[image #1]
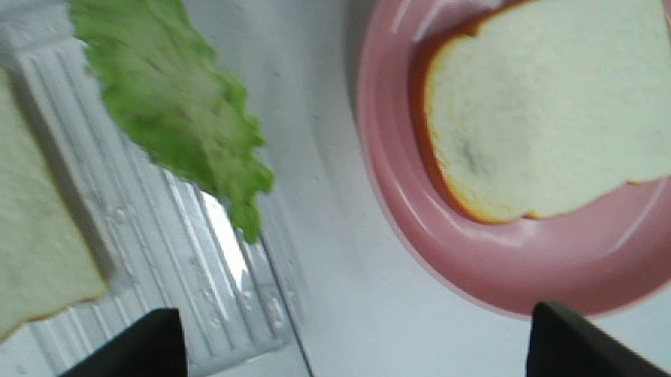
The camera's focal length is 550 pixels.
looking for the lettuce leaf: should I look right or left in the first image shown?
left
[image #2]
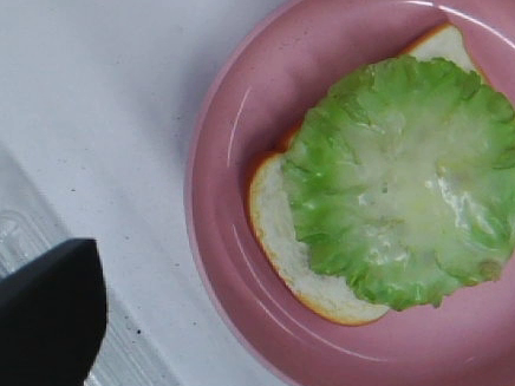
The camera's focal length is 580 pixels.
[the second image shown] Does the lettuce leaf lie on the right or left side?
right
